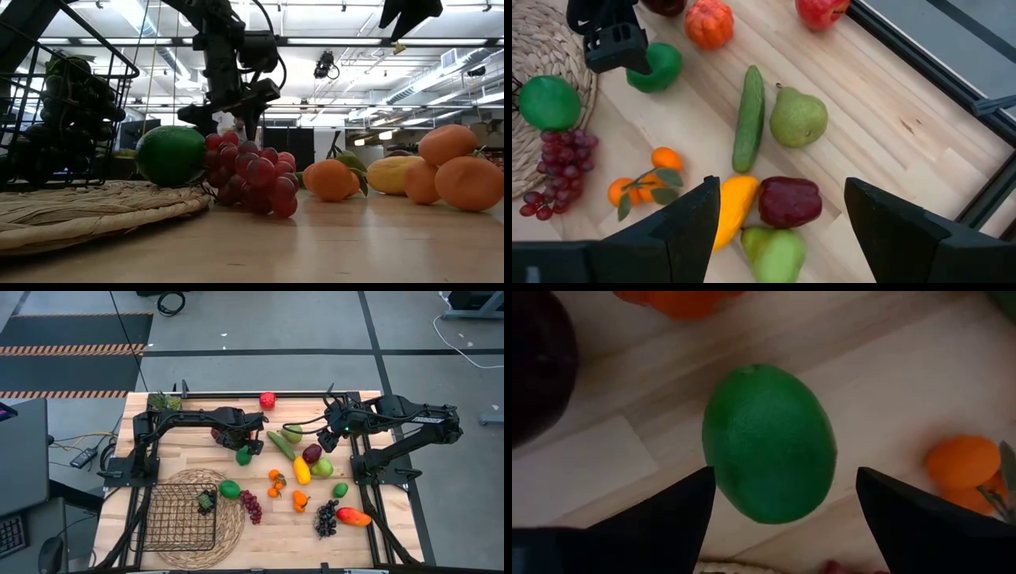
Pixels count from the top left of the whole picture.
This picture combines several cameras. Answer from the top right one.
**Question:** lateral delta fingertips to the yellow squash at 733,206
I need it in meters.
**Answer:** Estimate: 0.048 meters left.

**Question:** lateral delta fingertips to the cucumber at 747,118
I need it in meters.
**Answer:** Estimate: 0.031 meters left.

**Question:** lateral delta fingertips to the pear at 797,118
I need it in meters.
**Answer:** Estimate: 0.035 meters right.

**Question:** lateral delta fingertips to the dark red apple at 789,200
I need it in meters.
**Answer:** Estimate: 0.024 meters right.

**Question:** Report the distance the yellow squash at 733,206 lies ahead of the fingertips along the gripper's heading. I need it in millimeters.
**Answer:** Around 184 millimeters forward.

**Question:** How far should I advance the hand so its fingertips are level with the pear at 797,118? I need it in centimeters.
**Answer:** Around 22.1 centimeters to go.

